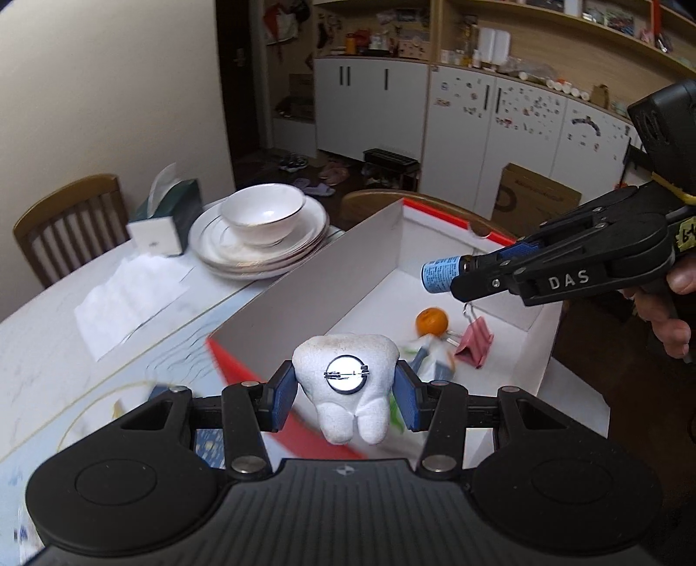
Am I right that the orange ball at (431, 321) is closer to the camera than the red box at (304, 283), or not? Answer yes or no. No.
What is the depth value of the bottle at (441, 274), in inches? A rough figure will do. About 9 inches from the camera.
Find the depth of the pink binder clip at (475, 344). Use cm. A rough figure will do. The camera is 33 centimetres from the pink binder clip at (475, 344).
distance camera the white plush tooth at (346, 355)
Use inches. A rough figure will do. Close to 5 inches.
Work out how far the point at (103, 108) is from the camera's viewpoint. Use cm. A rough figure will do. Approximately 75 centimetres.
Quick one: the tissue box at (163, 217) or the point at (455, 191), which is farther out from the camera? the point at (455, 191)
